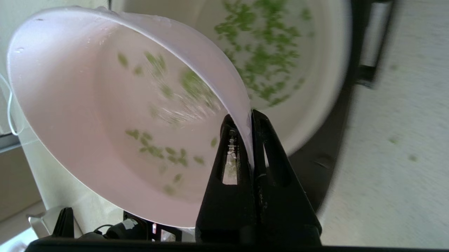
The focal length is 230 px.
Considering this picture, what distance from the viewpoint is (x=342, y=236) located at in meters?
0.394

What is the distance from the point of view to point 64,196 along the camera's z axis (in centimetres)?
96.1

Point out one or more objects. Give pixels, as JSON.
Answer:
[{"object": "pot", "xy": [315, 105]}, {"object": "bowl wall", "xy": [69, 105]}]
